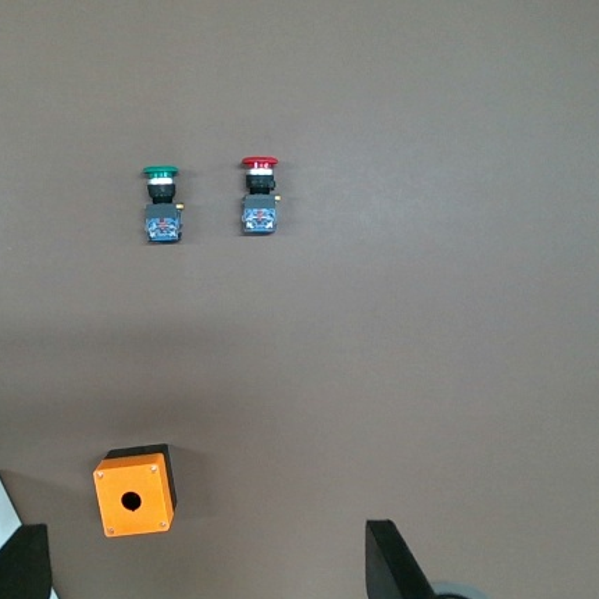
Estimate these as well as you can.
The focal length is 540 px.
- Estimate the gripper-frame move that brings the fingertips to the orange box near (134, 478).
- 10.3cm to the left, 14.1cm down, 40.0cm forward
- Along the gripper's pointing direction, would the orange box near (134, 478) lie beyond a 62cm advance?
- no
